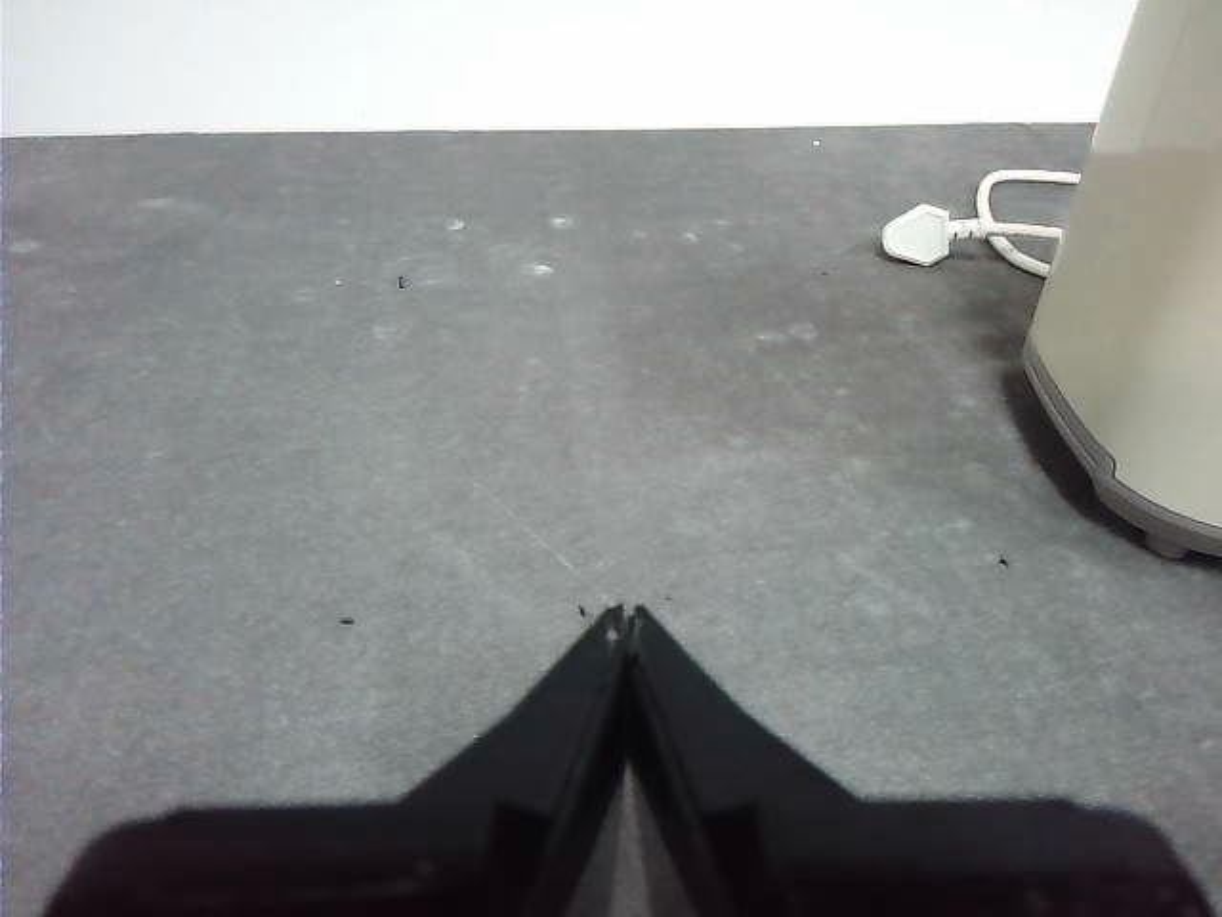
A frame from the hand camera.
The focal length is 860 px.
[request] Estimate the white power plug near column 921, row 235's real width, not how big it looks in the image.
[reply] Approx. 3.6 cm.
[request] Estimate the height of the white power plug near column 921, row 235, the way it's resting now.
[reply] Approx. 2.3 cm.
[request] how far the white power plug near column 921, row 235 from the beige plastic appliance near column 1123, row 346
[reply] Approx. 23.2 cm.
